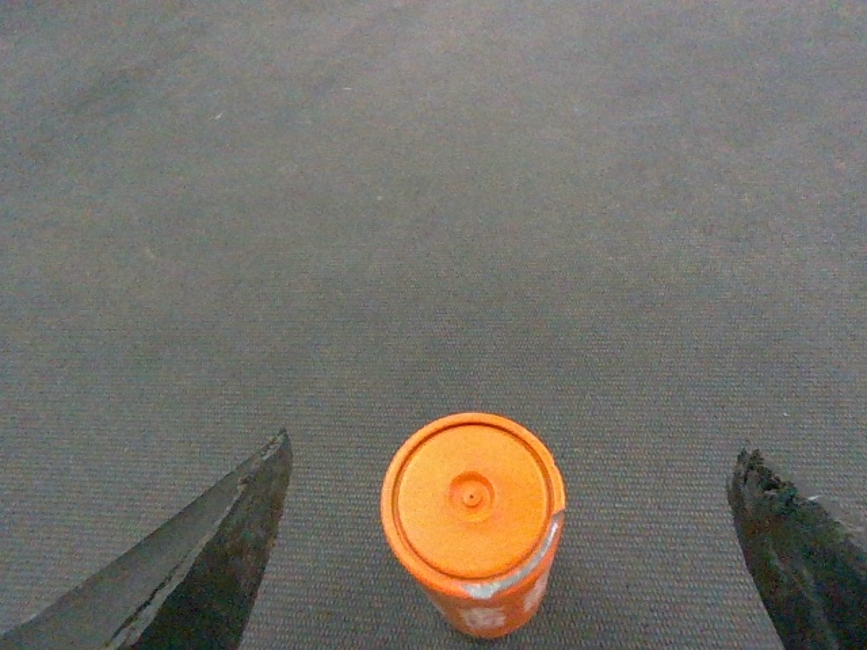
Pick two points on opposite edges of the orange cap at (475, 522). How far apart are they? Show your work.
Real span ≈ 4.4 cm
Opposite edges: (412, 576), (553, 459)
Span in the image = sqrt((553 - 412)^2 + (576 - 459)^2) = 183 px
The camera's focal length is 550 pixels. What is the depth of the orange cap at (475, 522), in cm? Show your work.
Distance from the camera = focal length * real span / span in the image = 550 * 4.4 / 183 = 13.2 cm
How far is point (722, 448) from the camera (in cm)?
21.9
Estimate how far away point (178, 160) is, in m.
0.40
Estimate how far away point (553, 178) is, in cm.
34.4
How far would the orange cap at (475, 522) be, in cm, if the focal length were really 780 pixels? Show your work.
Distance from the camera = focal length * real span / span in the image = 780 * 4.4 / 183 = 18.8 cm
